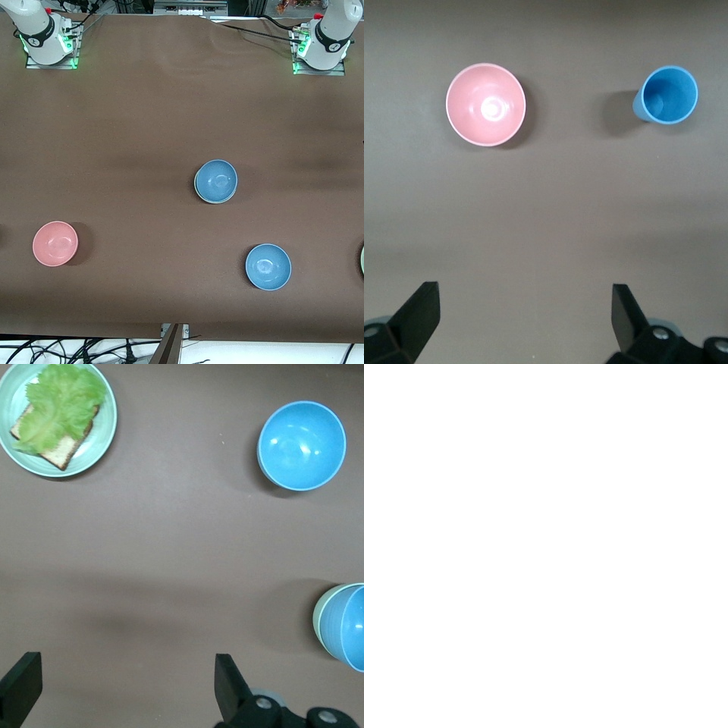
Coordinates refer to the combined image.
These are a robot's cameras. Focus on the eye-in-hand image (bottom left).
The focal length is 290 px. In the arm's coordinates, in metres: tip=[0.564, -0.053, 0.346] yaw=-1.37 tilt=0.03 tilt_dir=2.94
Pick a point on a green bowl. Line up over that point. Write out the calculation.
Green bowl: at (318, 620)
Going straight down, the gripper lands at: (144, 562)
Offset right in the picture ≈ 0.285 m
Offset up in the picture ≈ -0.098 m
Picture right, in the arm's axes = (cos(yaw), sin(yaw)) = (cos(-1.37), sin(-1.37)) = (0.199, -0.980)
Picture up, in the arm's axes = (-sin(yaw), cos(yaw)) = (0.980, 0.199)
Move = offset right × picture right + offset up × picture up = 0.285 × (0.199, -0.980) + (-0.098) × (0.980, 0.199) = (-0.039, -0.299) m
Goal = tip + move = (0.564, -0.053) + (-0.039, -0.299) = (0.525, -0.352) m
Distance to move = √((-0.039)² + (-0.299)²) = 0.302 m
Lined up before moving (within 0.02 m)? 0.302 ≥ 0.02, so no
